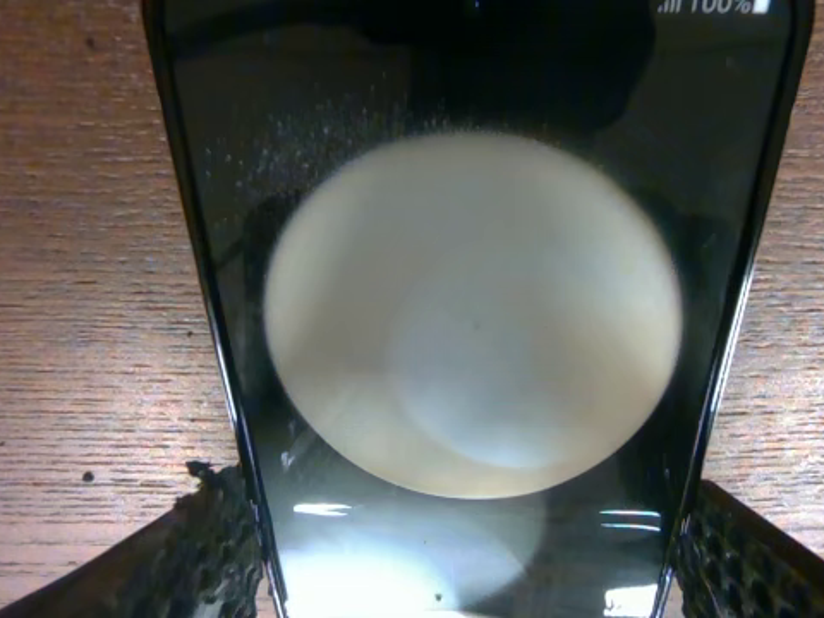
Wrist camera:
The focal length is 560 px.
(1) Left/right offset of the black phone with respect to the end effector? Measure in centimeters. Leave out the unit. Positive means right.
Solution: -1.4
